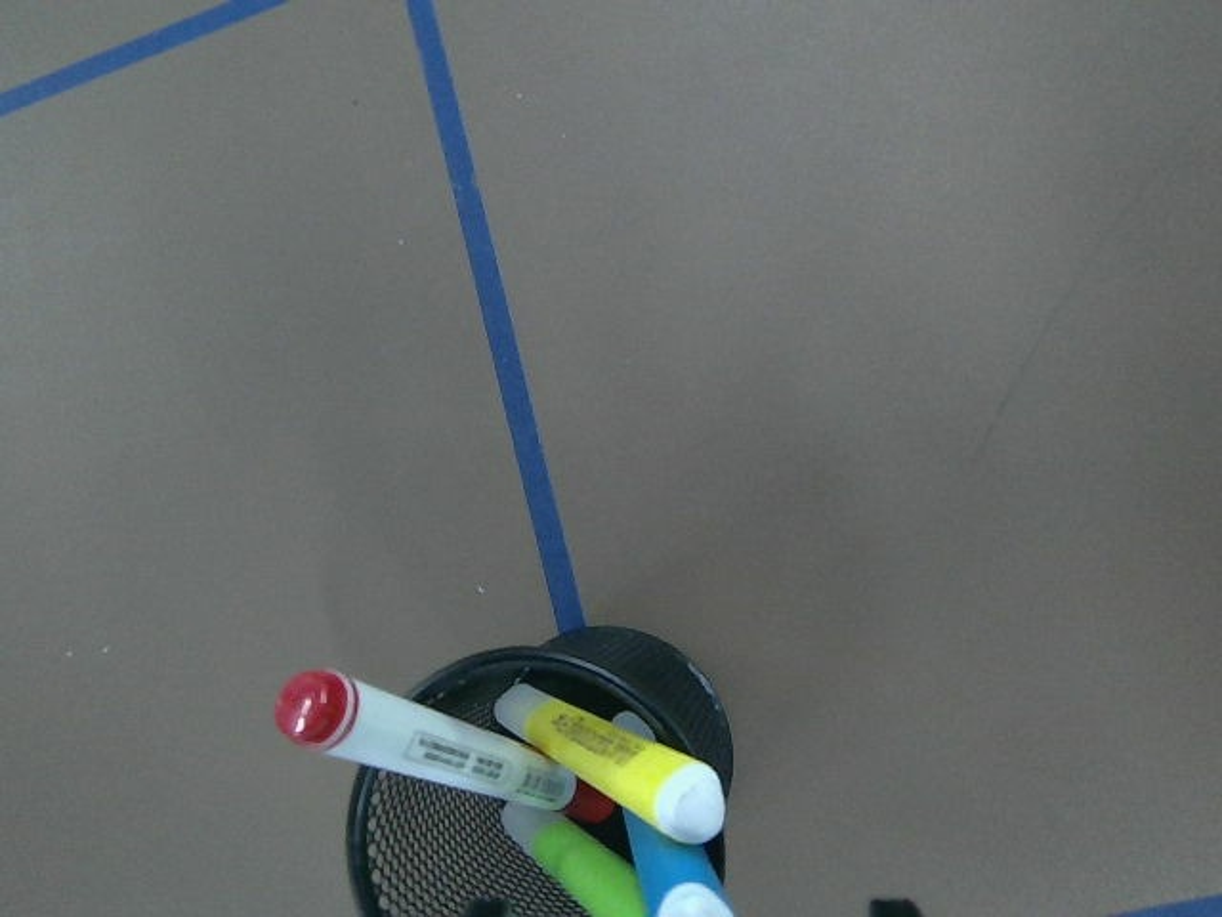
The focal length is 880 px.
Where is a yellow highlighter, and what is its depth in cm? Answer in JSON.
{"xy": [669, 788], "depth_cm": 17.2}
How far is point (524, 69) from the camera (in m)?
0.326
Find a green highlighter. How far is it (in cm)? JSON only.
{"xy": [587, 870], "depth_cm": 21.6}
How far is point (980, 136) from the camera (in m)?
0.294
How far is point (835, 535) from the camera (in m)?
0.290
